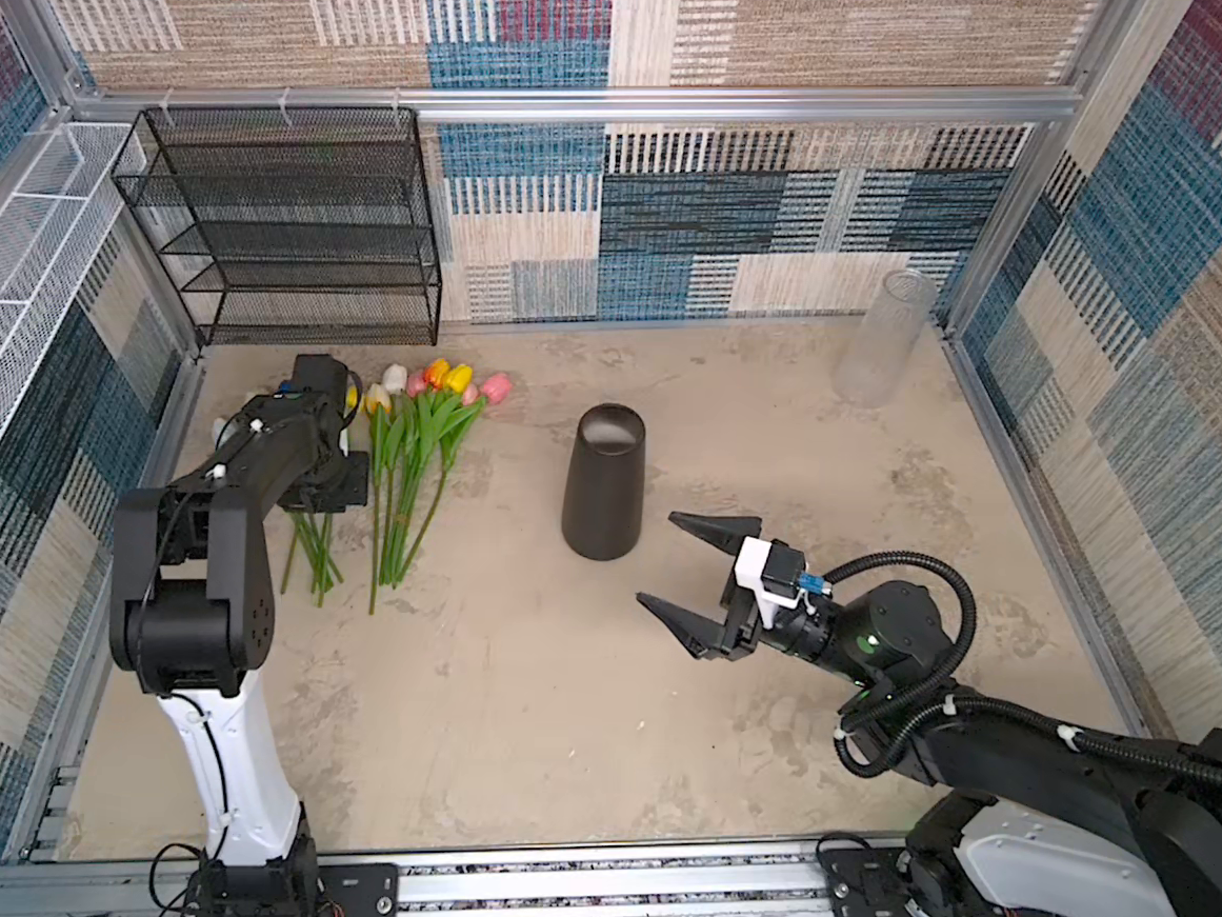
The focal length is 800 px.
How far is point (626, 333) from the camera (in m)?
1.273
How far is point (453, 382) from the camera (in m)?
1.092
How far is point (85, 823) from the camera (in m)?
0.796
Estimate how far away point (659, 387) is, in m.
1.174
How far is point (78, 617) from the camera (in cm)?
95.9
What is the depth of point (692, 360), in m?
1.202
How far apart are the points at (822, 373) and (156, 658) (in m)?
0.967
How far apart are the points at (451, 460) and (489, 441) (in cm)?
6.4
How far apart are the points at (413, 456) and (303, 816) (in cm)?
46.9
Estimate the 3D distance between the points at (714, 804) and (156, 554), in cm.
78.0
